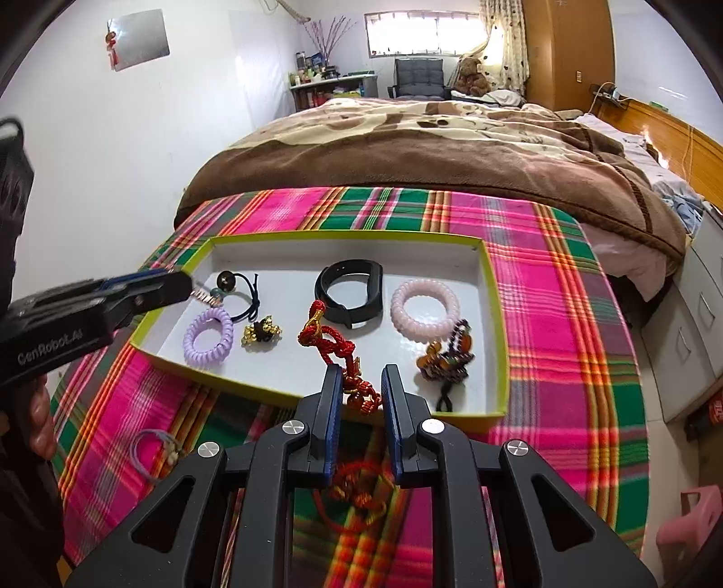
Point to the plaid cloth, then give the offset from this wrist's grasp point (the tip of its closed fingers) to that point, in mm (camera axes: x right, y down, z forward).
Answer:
(565, 317), offset (169, -25, 54)

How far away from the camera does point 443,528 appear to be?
4.2 centimetres

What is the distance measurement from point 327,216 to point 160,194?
143.0cm

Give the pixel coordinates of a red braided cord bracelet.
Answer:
[337,344]

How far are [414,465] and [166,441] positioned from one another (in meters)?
0.18

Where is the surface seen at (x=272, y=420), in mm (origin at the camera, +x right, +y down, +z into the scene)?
(-56, 75, 161)

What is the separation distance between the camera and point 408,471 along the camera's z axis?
63mm

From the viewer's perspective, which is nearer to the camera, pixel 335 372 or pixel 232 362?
pixel 335 372

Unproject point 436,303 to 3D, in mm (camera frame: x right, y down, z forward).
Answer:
(59, 0, 209)

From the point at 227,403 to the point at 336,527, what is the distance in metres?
0.11

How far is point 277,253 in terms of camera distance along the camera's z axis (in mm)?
264

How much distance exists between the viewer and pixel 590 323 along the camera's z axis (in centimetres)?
17.3

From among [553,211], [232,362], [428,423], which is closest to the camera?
[428,423]

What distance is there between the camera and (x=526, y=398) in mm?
147

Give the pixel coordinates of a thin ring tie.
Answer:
(152,452)

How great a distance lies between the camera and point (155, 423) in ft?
0.53

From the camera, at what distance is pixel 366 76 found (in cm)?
191.4

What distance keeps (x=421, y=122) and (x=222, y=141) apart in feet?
4.60

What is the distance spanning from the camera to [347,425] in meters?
0.15

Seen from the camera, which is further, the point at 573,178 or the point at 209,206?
the point at 573,178
